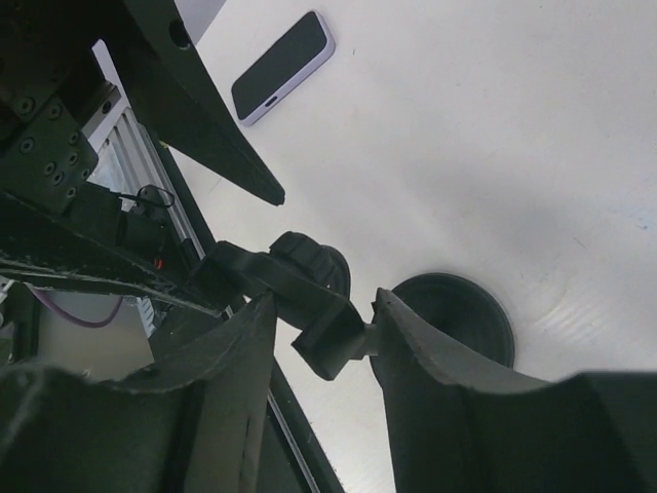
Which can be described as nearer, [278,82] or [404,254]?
[404,254]

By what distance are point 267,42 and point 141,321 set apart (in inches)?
16.24

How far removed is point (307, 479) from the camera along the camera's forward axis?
35.8cm

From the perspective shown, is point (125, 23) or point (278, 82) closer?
point (125, 23)

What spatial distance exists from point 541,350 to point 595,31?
24.0 cm

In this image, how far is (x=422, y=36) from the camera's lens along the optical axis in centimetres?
38.4

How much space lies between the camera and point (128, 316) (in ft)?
1.880

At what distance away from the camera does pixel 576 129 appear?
0.953 feet

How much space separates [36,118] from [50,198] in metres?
0.037

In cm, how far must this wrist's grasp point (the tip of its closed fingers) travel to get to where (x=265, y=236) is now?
31.1

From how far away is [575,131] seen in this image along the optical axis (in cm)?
29.1

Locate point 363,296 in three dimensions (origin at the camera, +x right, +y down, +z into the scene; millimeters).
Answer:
(31, 40, 363)

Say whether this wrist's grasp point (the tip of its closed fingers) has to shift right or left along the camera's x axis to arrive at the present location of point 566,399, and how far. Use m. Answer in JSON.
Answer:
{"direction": "right", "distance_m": 0.021}

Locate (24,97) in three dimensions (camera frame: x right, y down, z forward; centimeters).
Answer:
(-9.4, -4.8, 12.2)

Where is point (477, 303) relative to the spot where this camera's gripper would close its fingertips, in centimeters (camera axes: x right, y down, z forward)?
(11.0, 2.0, 14.5)

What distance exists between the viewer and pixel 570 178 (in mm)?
286

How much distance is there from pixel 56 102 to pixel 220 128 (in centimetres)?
5.5

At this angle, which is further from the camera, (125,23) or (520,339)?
(520,339)

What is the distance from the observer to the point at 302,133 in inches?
17.74

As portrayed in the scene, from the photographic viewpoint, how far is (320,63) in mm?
452

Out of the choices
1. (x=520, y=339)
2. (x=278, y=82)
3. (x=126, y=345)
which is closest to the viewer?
(x=520, y=339)

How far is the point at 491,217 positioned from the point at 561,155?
2.57 inches

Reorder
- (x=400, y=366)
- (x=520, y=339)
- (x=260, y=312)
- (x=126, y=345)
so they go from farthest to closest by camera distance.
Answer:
(x=126, y=345), (x=520, y=339), (x=260, y=312), (x=400, y=366)

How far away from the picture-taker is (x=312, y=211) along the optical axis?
0.418 metres

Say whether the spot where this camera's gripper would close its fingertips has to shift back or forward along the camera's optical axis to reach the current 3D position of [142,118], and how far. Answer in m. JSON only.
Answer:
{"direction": "forward", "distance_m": 0.026}

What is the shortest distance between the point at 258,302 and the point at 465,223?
0.237 meters

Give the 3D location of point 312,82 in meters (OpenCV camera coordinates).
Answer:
(-0.020, -0.194, 0.457)
